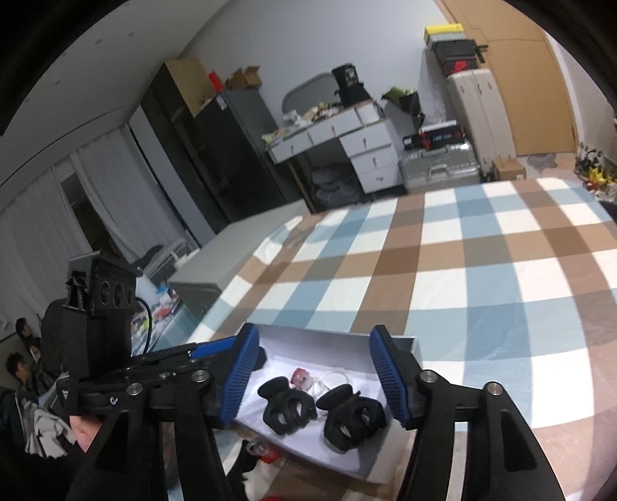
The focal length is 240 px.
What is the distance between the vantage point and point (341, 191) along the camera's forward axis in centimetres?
183.0

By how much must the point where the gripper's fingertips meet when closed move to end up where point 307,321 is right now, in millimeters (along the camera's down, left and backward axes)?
(33, 11, -172)

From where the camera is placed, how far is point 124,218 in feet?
7.731

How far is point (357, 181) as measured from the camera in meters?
1.764

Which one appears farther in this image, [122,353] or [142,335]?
[142,335]

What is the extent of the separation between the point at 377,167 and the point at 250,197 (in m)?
1.214

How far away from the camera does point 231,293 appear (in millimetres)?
442

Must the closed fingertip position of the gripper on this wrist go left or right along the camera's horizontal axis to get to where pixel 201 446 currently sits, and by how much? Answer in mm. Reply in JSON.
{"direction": "left", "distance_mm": 31}

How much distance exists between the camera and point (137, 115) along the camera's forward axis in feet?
6.351

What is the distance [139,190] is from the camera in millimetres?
2496

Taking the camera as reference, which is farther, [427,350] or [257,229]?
[257,229]

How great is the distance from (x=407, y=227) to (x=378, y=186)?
1359 millimetres

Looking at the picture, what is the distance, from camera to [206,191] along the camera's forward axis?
2.379m

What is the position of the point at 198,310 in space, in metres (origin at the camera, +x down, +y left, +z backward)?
(0.134, 0.364, -0.669)

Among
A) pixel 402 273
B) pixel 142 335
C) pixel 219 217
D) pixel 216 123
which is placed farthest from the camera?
pixel 219 217

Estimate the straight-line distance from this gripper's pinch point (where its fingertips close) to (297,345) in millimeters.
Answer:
101

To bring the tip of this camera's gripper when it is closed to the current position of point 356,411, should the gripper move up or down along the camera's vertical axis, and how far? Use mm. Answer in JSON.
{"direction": "down", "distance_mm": 67}

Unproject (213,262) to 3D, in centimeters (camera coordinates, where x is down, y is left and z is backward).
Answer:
(-1.3, 26.5, -58.0)

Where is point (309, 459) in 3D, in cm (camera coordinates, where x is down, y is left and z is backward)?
(15.5, 0.5, -14.5)

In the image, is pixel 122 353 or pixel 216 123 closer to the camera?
pixel 122 353

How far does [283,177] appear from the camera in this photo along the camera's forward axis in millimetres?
1950

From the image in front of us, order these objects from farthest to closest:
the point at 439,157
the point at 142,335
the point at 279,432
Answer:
1. the point at 439,157
2. the point at 142,335
3. the point at 279,432

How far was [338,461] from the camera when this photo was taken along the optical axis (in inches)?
5.41

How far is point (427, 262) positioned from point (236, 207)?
2314 millimetres

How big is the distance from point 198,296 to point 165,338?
33.7 centimetres

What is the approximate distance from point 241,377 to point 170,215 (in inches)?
136.57

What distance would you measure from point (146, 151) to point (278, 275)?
320.4cm
